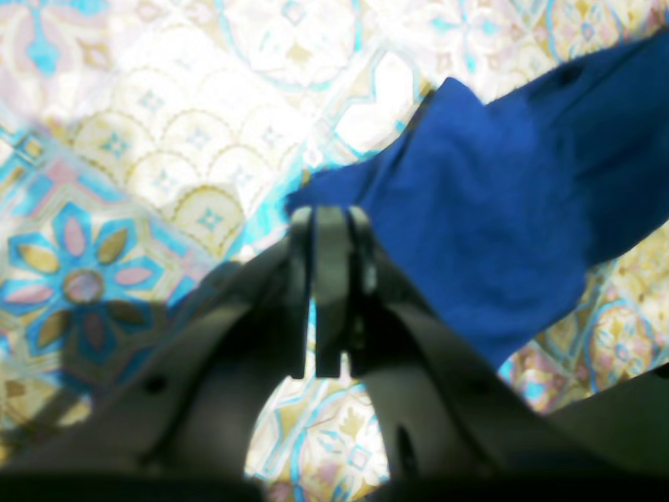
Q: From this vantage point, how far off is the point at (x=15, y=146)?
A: 175 millimetres
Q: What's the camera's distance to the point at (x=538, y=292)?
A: 286 millimetres
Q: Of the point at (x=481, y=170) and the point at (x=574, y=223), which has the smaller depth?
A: The point at (x=481, y=170)
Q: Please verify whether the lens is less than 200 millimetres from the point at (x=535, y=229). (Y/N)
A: N
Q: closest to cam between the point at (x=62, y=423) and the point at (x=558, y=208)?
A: The point at (x=62, y=423)
